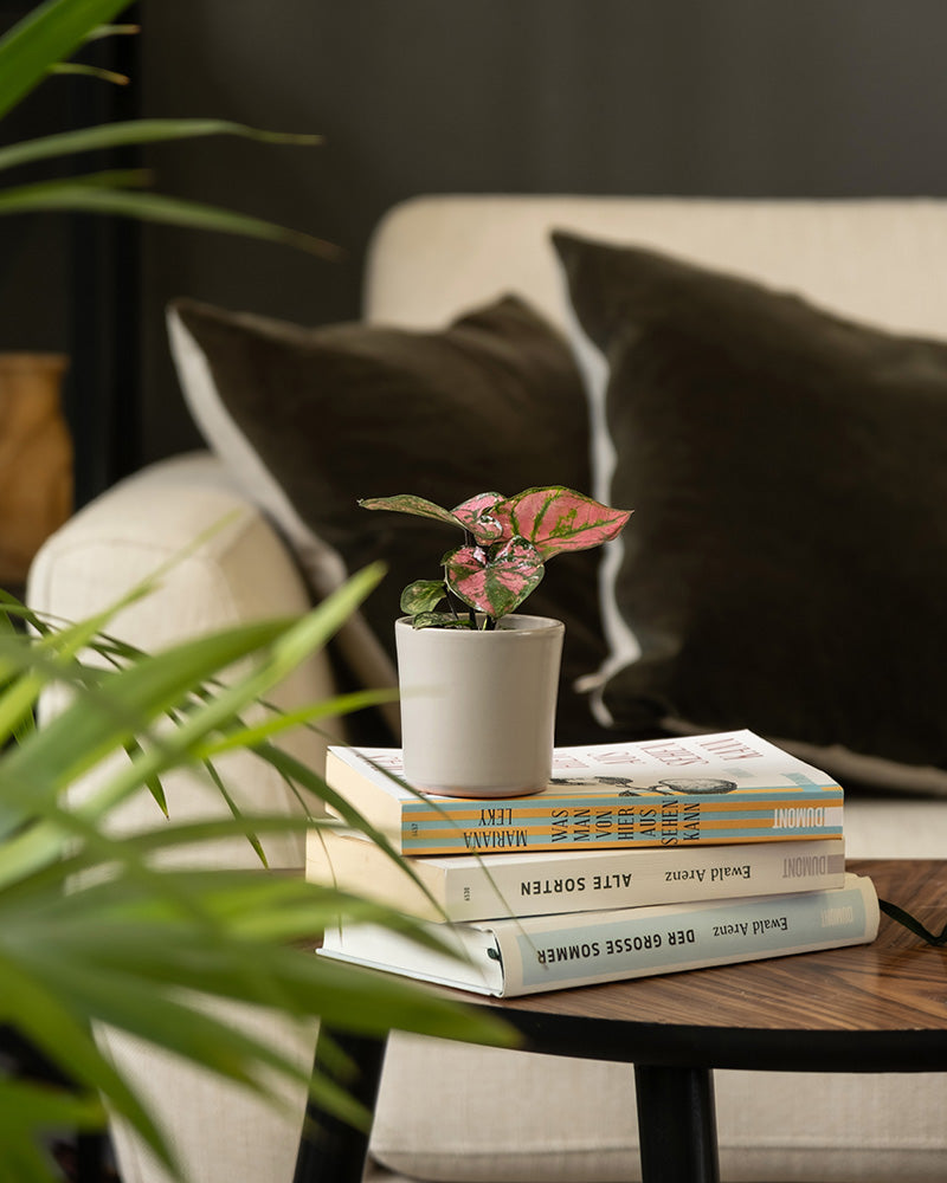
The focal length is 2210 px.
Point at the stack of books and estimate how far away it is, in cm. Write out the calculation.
Location: (600, 864)
Opposite edges: (311, 878), (842, 854)
Span in pixels = sqrt((842 - 311)^2 + (878 - 854)^2) = 532 px
Real span: about 23.2 cm
Distance from the camera = focal length * real span / span in pixels = 2210 * 23.2 / 532 = 96.4 cm
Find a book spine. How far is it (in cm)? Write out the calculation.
Location: (619, 823)
Opposite edges: (399, 834), (839, 816)
Span in pixels = sqrt((839 - 399)^2 + (834 - 816)^2) = 440 px
Real span: about 19.3 cm
Distance from the camera = focal length * real span / span in pixels = 2210 * 19.3 / 440 = 96.9 cm
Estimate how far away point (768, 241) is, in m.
1.94
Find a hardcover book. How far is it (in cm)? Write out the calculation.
Location: (614, 941)
Opposite edges: (326, 955), (875, 917)
Span in pixels = sqrt((875 - 326)^2 + (955 - 917)^2) = 550 px
Real span: about 23.7 cm
Distance from the camera = focal length * real span / span in pixels = 2210 * 23.7 / 550 = 95.2 cm
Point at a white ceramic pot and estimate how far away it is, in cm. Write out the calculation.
Location: (478, 705)
Opposite edges: (462, 795), (502, 618)
Span in pixels = sqrt((502 - 462)^2 + (795 - 618)^2) = 181 px
Real span: about 8.0 cm
Distance from the camera = focal length * real span / span in pixels = 2210 * 8.0 / 181 = 97.7 cm
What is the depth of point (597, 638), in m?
1.57
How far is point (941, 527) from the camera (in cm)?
150.3
